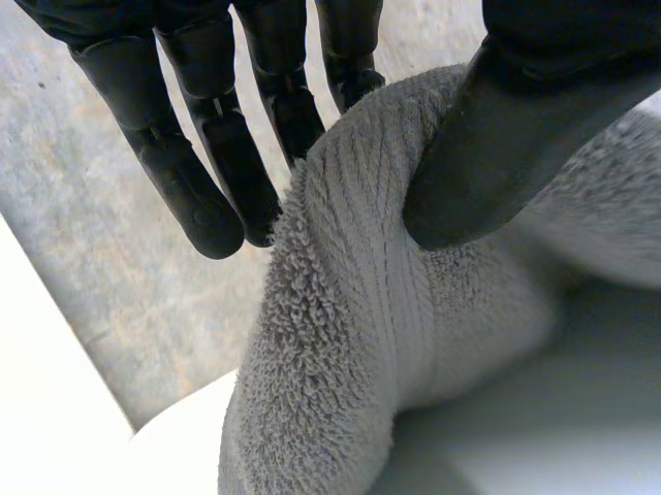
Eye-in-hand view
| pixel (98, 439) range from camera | 468 mm. |
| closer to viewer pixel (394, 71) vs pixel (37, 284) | Pixel (37, 284). |
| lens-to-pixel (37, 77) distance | 532 mm. |
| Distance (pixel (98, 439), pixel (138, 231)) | 264 mm. |
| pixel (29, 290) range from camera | 498 mm. |
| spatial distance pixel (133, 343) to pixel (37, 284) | 143 mm. |
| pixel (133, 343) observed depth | 564 mm. |
